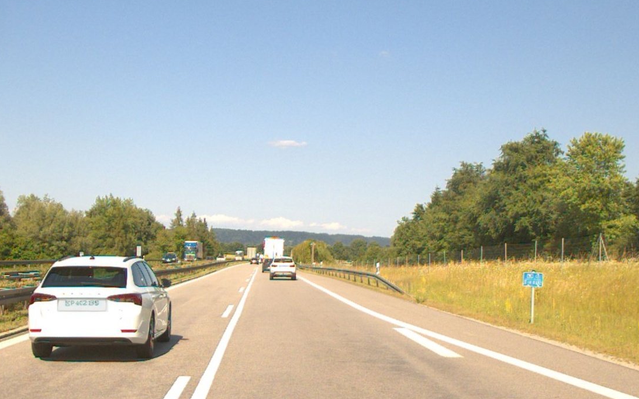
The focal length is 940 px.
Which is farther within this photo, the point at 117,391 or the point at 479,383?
the point at 479,383

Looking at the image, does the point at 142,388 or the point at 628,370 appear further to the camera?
the point at 628,370

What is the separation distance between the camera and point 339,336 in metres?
18.3

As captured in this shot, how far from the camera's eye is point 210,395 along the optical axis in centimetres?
1028

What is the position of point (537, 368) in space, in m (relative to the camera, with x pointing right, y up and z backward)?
(3.16, -2.34, -13.79)

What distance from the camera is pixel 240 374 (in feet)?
39.8

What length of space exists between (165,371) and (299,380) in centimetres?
186

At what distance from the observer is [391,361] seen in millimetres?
13953

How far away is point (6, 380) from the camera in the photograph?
11.2 metres

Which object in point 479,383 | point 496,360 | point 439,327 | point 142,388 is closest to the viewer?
point 142,388

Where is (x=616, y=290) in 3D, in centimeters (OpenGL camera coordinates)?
(889, -261, -2878)

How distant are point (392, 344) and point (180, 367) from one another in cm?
511

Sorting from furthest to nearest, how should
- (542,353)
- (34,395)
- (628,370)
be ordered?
(542,353), (628,370), (34,395)

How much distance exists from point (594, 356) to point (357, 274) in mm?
42715

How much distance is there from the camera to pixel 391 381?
1179 centimetres

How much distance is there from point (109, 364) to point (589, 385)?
254 inches

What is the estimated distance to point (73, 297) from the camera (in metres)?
10.9

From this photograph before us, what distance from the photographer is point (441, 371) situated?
42.4 ft

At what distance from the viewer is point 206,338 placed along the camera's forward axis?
17.5 meters

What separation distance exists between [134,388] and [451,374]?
4301 millimetres

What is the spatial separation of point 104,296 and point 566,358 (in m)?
7.50

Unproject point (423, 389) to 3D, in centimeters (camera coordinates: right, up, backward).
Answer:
(120, -210, -1090)

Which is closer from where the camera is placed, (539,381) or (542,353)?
(539,381)
